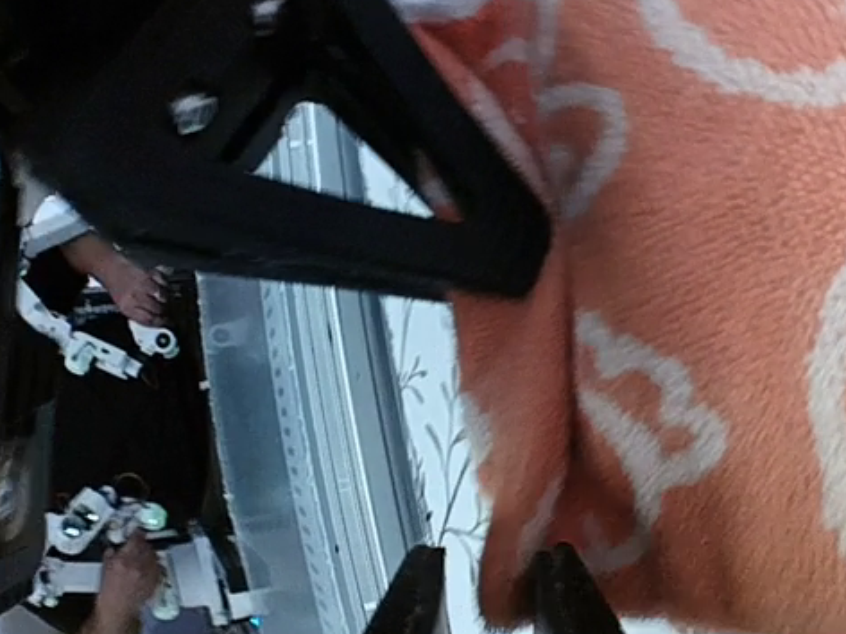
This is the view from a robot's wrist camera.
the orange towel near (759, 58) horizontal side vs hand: right
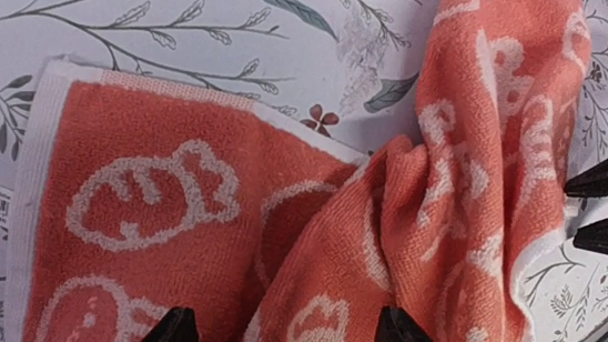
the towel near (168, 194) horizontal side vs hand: left
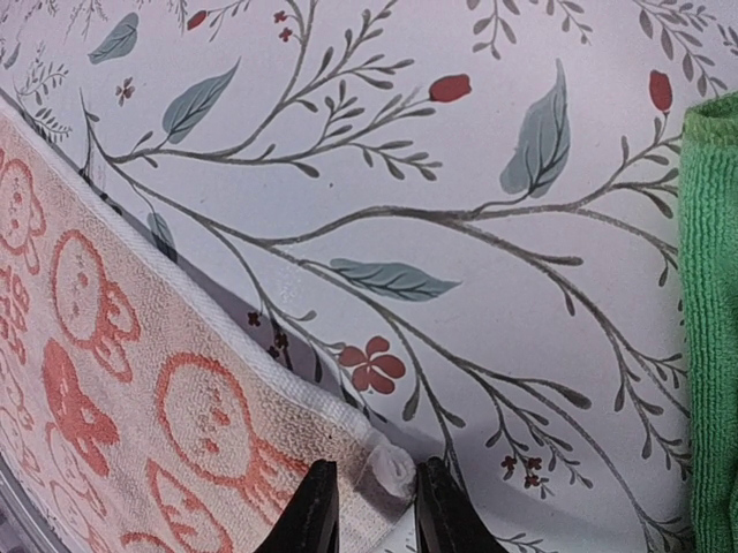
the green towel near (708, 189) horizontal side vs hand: right
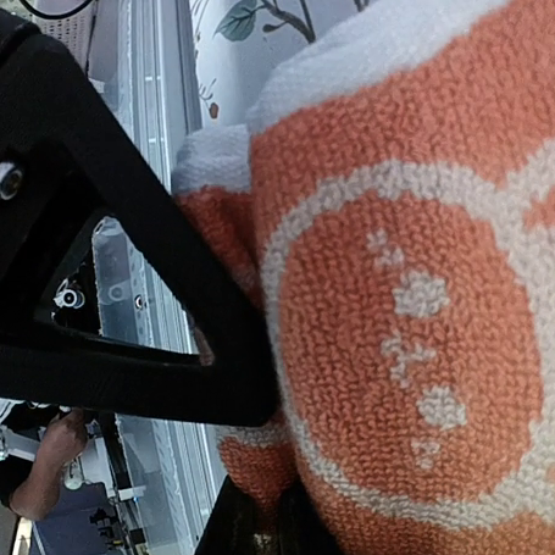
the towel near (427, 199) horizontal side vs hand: right
